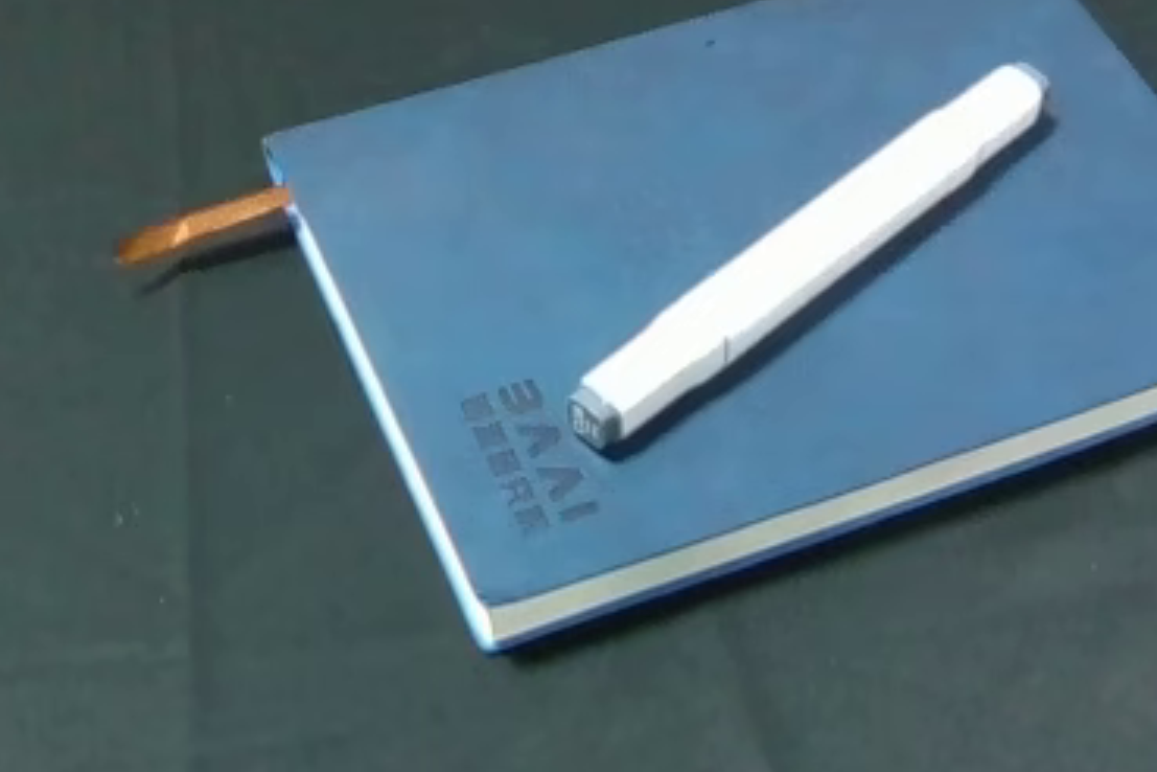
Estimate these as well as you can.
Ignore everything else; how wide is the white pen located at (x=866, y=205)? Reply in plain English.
roughly 1.8 centimeters
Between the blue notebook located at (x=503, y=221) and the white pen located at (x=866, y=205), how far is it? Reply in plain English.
My estimate is 8.4 centimeters.
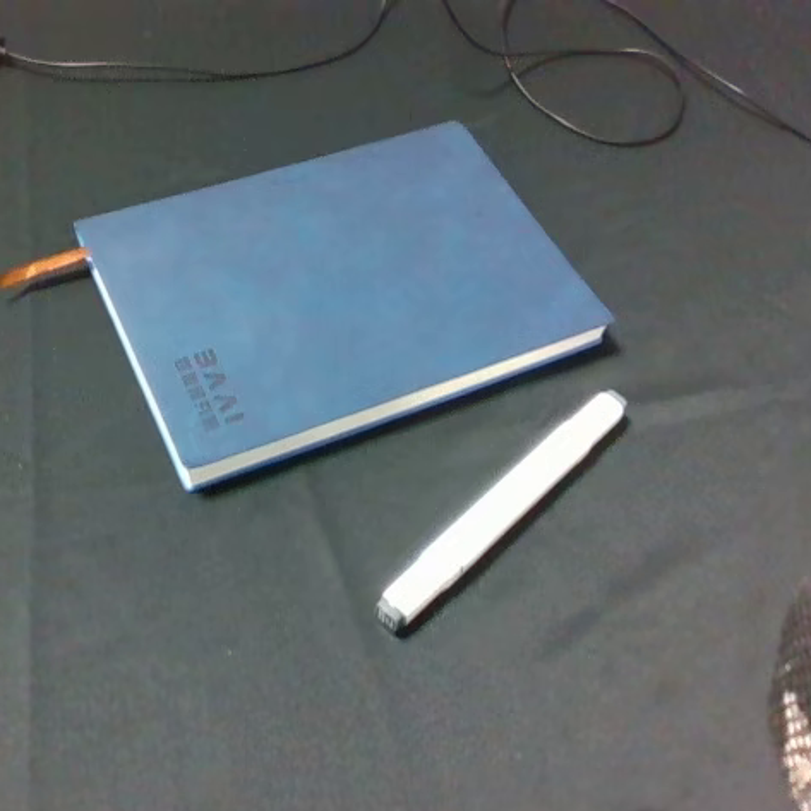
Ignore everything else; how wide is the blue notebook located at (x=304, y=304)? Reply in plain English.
roughly 20.7 centimeters
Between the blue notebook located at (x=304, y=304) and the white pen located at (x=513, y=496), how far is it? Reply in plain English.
My estimate is 12.6 centimeters.
